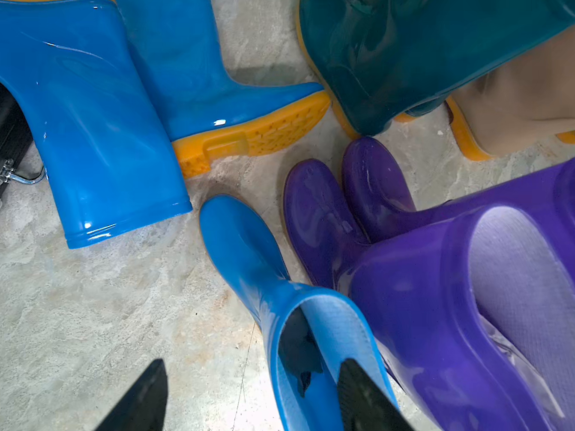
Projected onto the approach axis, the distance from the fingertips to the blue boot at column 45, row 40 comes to 12 in.
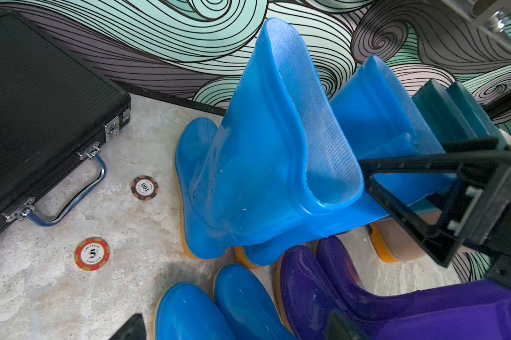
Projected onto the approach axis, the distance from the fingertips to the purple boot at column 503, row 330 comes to 2 in.
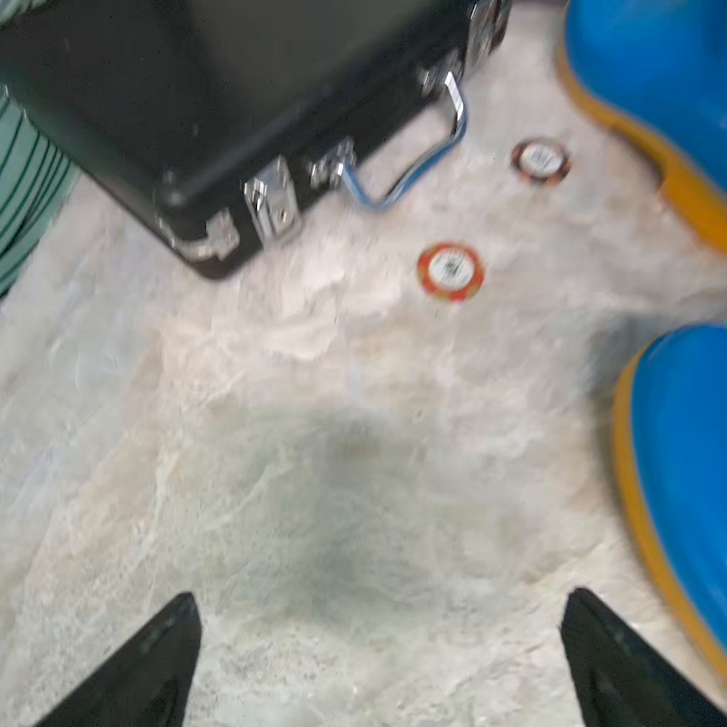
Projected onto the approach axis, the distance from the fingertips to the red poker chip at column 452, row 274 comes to 7 in.
